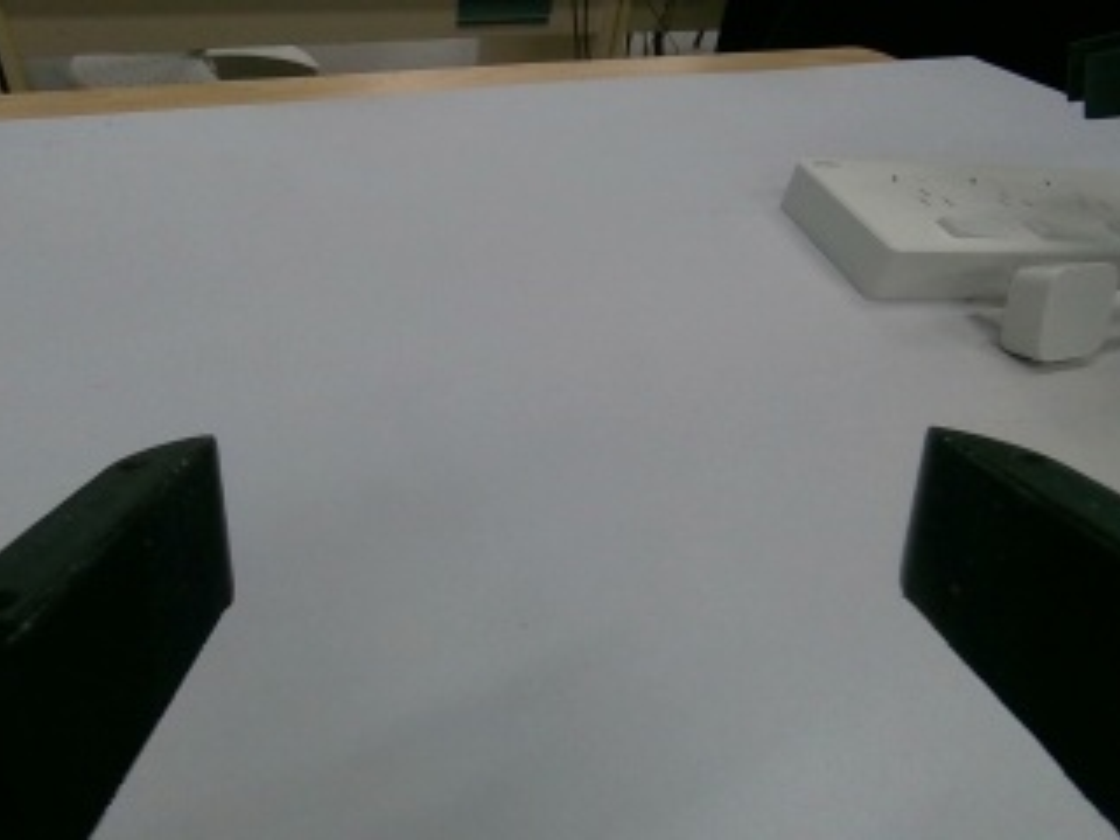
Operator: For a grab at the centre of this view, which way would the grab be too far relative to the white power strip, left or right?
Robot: left
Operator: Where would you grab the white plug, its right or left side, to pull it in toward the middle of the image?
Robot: left
